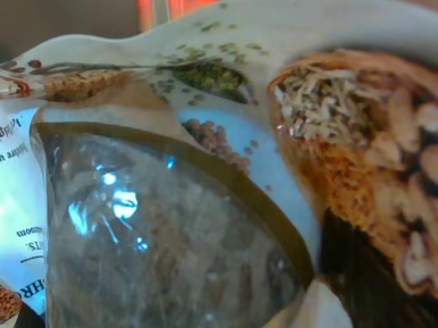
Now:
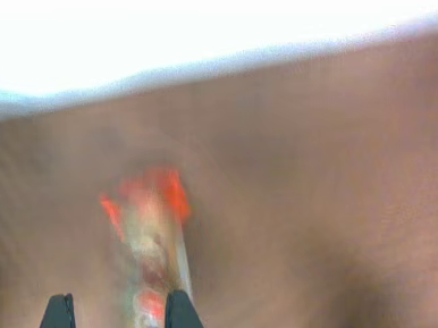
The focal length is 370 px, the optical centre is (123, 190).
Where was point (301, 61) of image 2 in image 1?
out of view
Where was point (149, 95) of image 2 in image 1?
out of view
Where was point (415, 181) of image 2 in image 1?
out of view
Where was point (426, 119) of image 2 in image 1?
out of view
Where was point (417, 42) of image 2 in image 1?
out of view
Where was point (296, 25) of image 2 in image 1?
out of view
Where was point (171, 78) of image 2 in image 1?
out of view
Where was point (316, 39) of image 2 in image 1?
out of view
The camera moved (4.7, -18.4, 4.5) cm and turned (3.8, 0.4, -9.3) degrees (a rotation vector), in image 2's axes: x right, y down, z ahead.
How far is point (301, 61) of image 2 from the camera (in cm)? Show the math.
Same point in image 1: out of view, so can't triangulate
Depth by eye: about 44.4 cm
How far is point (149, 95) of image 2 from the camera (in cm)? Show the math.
Same point in image 1: out of view, so can't triangulate
Depth by eye: about 44.8 cm
